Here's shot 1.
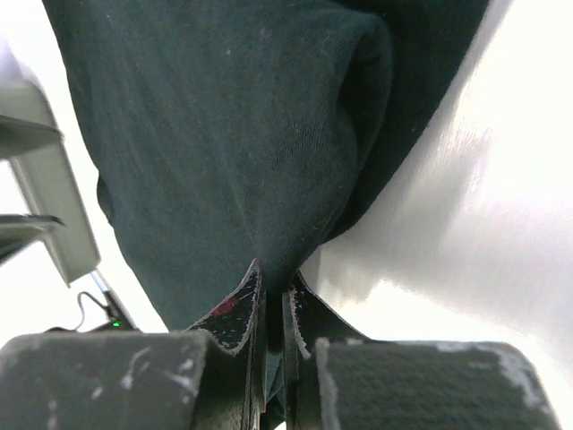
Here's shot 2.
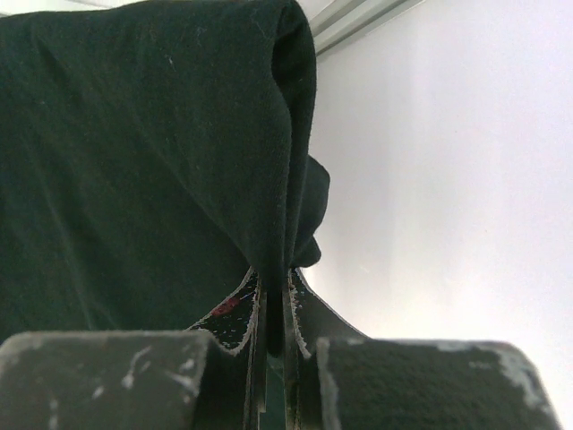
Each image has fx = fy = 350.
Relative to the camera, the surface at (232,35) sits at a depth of 4.6 inches.
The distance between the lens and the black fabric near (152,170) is 7.1 inches.
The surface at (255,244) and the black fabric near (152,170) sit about 3.4 inches from each other.
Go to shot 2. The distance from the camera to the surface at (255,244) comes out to 4.9 inches.
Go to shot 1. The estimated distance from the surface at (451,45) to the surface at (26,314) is 39.4 inches.
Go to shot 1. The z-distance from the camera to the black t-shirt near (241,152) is 5.1 inches.
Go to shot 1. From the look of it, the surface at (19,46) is 19.9 inches from the camera.
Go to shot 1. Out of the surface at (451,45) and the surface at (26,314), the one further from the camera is the surface at (26,314).
